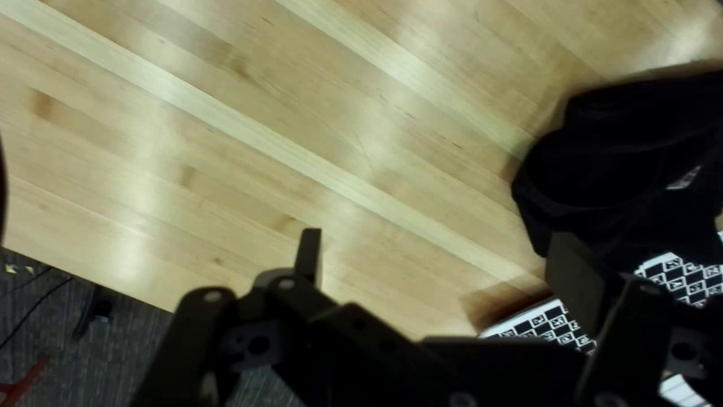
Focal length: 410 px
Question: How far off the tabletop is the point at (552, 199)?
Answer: About 5.9 cm

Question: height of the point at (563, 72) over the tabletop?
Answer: About 0.0 cm

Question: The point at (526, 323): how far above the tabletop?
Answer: About 2.5 cm

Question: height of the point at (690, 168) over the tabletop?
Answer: About 7.3 cm

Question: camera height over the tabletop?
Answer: About 39.1 cm

